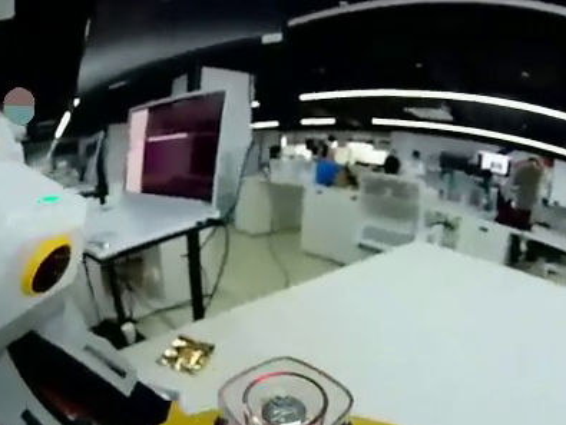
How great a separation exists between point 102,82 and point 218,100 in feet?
1.141

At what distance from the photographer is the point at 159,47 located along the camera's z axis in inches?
20.27

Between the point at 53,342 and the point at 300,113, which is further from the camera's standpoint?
the point at 300,113

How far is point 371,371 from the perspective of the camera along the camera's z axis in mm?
323

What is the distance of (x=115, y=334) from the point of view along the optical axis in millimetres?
1320

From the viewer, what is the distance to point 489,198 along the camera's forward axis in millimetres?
2718

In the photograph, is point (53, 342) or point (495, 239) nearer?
point (53, 342)

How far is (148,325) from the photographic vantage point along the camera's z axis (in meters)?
1.636

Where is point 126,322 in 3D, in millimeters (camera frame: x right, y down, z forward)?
(-832, 543, 1373)

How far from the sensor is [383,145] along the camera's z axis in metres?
4.550

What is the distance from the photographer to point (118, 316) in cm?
139.1

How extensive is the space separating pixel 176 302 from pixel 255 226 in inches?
73.54

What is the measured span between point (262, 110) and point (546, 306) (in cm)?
462.3

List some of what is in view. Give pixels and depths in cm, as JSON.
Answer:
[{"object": "monitor", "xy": [181, 146], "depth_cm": 59.4}]

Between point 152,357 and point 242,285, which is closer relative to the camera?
point 152,357

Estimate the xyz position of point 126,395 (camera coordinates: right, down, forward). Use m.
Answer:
(-0.078, 0.085, 0.114)

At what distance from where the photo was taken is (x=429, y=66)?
3677mm

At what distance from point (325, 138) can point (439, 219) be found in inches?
112.19
